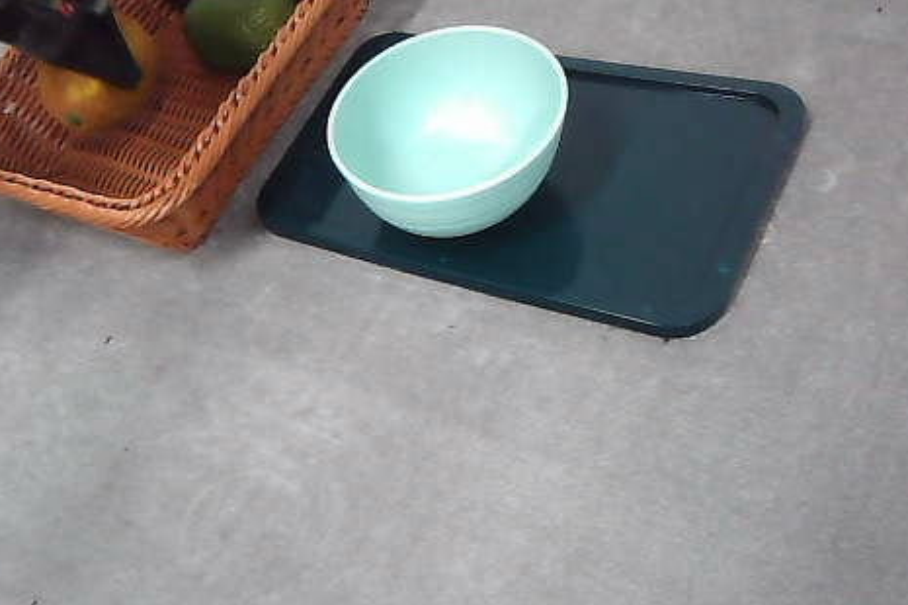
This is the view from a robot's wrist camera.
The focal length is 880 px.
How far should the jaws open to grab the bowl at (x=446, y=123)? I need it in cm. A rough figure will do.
12 cm
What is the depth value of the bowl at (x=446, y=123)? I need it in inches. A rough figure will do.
19 in
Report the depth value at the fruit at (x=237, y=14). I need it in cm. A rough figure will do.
52 cm
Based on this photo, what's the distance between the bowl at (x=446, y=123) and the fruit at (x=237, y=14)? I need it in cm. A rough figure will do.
14 cm
